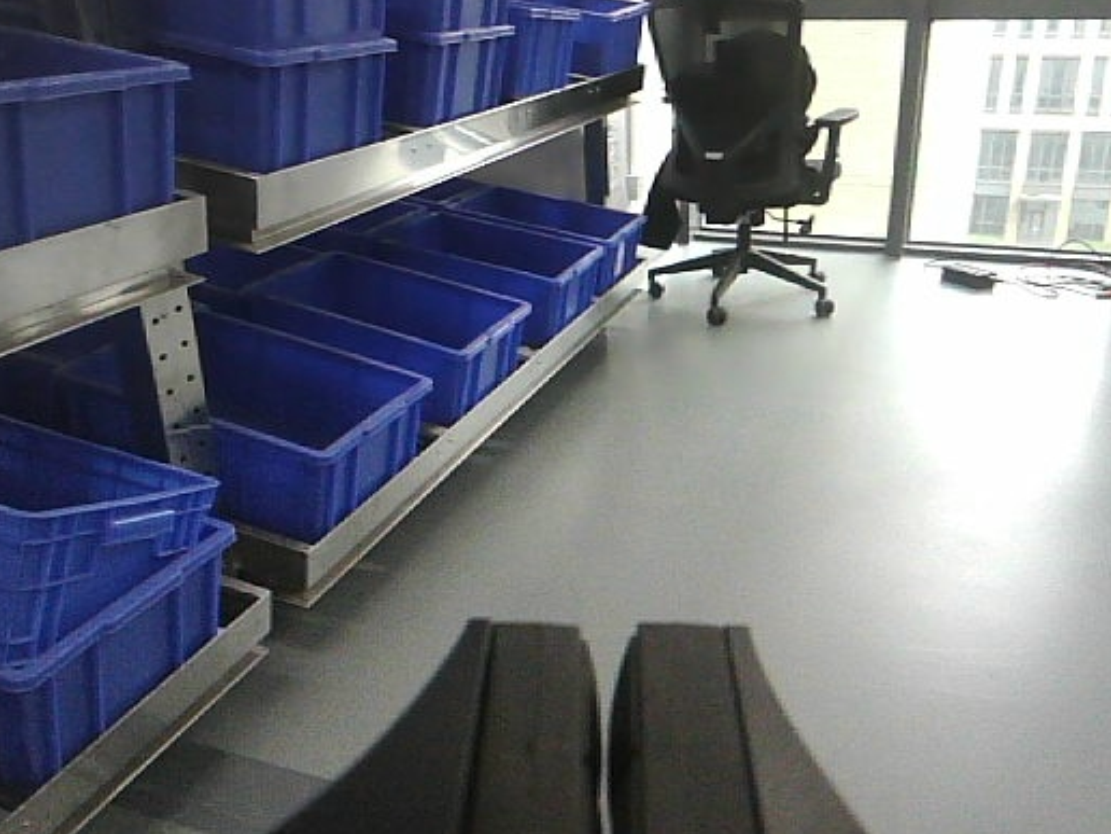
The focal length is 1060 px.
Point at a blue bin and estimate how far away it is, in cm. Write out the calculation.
Location: (278, 108)
Endpoints: (278, 50), (278, 169)
Size in pixels = 169 - 50 = 119 px
Physical size: about 14.9 cm
Distance from the camera = focal length * physical size / size in pixels = 1060 * 14.9 / 119 = 132.7 cm
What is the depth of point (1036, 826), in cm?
135.5
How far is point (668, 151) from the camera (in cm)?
336.7
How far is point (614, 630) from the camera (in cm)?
175.8
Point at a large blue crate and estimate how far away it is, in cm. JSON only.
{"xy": [39, 136], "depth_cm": 101.5}
